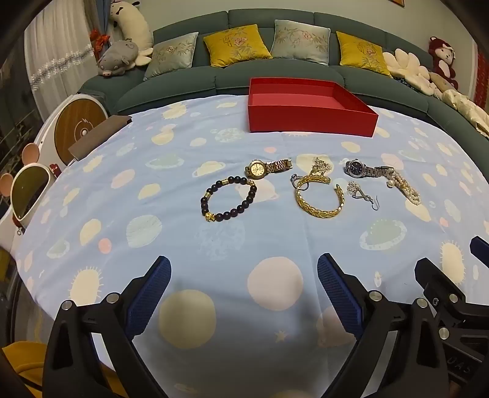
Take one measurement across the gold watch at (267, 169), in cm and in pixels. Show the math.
True span ≈ 6.2 cm
Endpoints: (244, 170), (291, 168)
Apparent span = √((291 - 244)² + (170 - 168)²) = 47 px
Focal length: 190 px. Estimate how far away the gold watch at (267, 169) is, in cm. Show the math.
Distance from the camera = focal length × true span / apparent span = 190 × 6.2 / 47 = 25.1 cm
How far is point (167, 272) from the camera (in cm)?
11.0
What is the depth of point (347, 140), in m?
0.281
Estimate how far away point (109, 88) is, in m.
0.853
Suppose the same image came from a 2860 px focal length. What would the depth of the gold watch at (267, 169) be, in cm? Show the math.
Distance from the camera = focal length × true span / apparent span = 2860 × 6.2 / 47 = 377.3 cm
